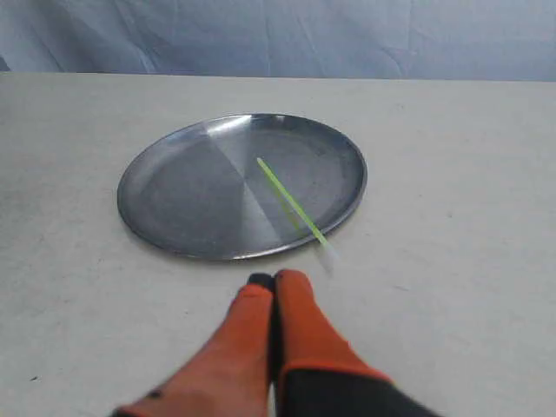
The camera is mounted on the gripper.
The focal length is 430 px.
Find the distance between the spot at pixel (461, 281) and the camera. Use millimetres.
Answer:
Roughly 333 millimetres.
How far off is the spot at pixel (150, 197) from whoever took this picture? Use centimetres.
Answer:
It's roughly 44.5 centimetres from the lens.
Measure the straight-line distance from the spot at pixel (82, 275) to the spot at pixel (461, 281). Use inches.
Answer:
approx 12.3 inches
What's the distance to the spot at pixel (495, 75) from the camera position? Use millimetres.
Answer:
The depth is 719 millimetres.
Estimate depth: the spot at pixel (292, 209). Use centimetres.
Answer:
The spot at pixel (292, 209) sits about 41.3 centimetres away.
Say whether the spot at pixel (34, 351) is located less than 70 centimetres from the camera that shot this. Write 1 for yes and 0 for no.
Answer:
1
